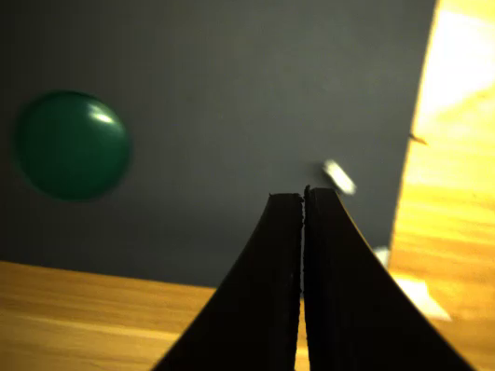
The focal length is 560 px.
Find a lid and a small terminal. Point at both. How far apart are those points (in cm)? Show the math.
Lid: pixel (72, 144), depth ≈ 34.4 cm
Small terminal: pixel (339, 176), depth ≈ 36.1 cm
Gap in the image plane ≈ 16.4 cm
Depth gap = 36.1 - 34.4 = 1.7 cm
Total distance = √(gap in the image plane² + depth gap²) = √(16.4² + 1.7²) = 16.5 cm
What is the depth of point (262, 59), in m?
0.359
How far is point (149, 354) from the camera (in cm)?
36.5
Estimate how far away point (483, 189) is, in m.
0.388
